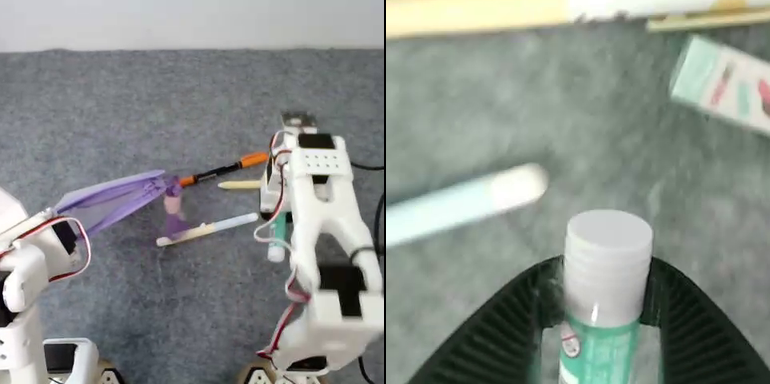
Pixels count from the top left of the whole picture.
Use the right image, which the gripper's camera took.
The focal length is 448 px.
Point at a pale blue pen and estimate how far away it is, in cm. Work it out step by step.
Position in the image: (423, 216)
Endpoints: (417, 197), (428, 234)
Span in the image = sqrt((428 - 417)**2 + (234 - 197)**2) = 39 px
True span ~ 1.2 cm
Distance from the camera = focal length * true span / span in the image = 448 * 1.2 / 39 = 13.8 cm
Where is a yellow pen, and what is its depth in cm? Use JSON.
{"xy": [552, 0], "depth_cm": 11.1}
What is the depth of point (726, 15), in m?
0.116
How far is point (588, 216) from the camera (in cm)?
12.1
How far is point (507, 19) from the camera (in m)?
0.114
